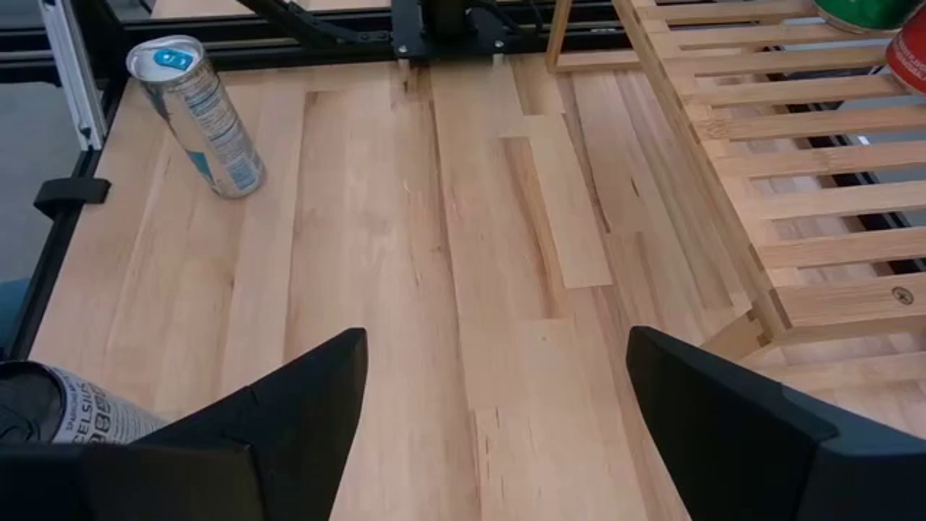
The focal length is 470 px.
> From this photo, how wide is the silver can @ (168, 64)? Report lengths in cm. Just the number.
4.8
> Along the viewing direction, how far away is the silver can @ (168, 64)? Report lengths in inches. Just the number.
12.8
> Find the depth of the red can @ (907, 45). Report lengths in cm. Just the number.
26.4
